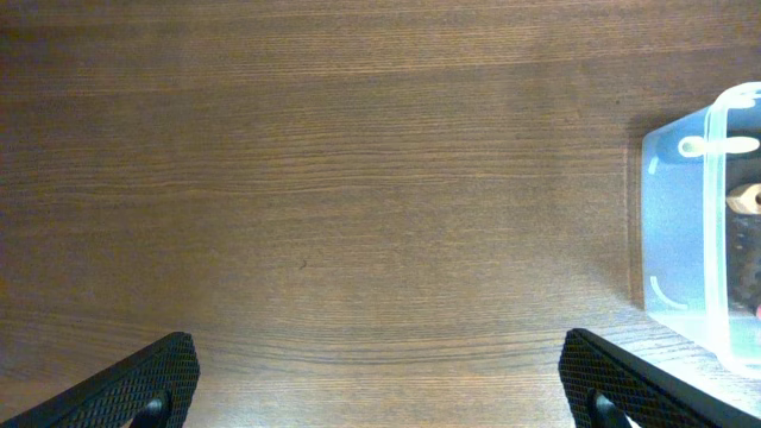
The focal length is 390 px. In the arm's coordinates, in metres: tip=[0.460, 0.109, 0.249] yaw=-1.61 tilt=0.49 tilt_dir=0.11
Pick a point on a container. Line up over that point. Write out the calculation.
Container: at (702, 153)
Spot straight below the gripper: (402, 260)
Gap right in the image ≈ 0.196 m
Gap up in the image ≈ 0.080 m
Image right, in the arm's axes = (cos(yaw), sin(yaw)) = (cos(-1.61), sin(-1.61)) = (-0.039, -0.999)
Image up, in the arm's axes = (-sin(yaw), cos(yaw)) = (0.999, -0.039)
Move = gap right · image right + gap up · image up = 0.196 · (-0.039, -0.999) + 0.080 · (0.999, -0.039) = (0.072, -0.199) m
Goal = tip + move = (0.460, 0.109) + (0.072, -0.199) = (0.532, -0.090) m
Length of the move = √(0.072² + (-0.199)²) = 0.212 m
Lined up before moving (within 0.02 m)? 0.212 ≥ 0.02, so no
